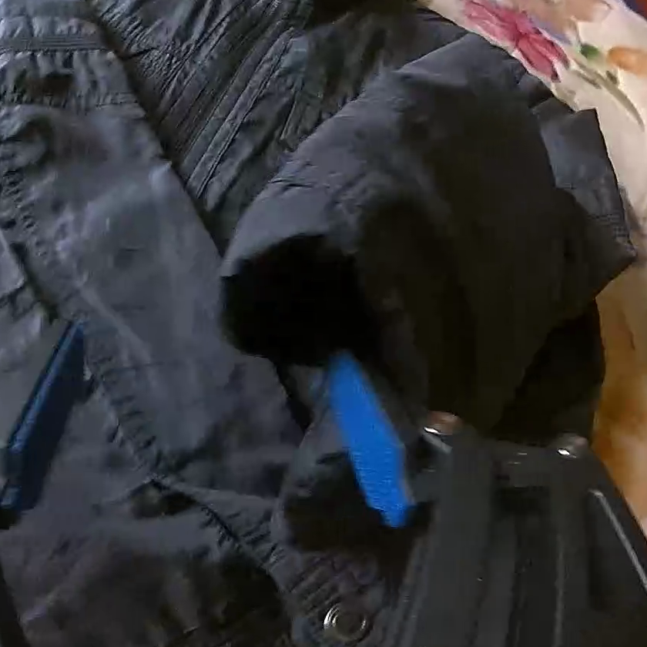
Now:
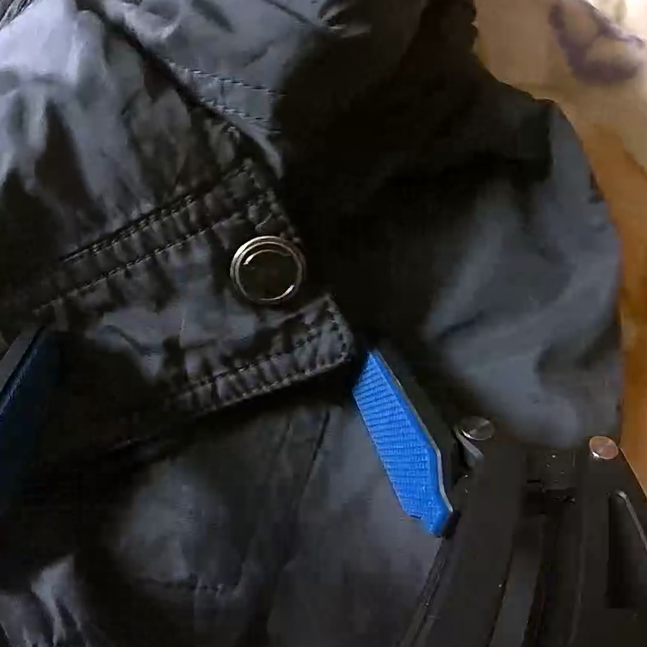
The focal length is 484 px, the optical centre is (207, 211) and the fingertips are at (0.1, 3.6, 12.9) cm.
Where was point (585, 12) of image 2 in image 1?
[625, 209]
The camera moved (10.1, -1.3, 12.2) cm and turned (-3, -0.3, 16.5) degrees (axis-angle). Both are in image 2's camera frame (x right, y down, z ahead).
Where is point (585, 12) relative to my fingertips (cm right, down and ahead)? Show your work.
Match in image 1: (625, 209)
Lens distortion: too large to triangulate
Depth by eye: about 19.0 cm
Right of the camera: about 21.1 cm
Down from the camera: about -11.1 cm
Offset = (right, down, depth) - fingertips = (21.1, -11.1, 19.0) - (0.1, 3.6, 12.9) = (21.0, -14.7, 6.1) cm
Would the fingertips close on that exact spot? no
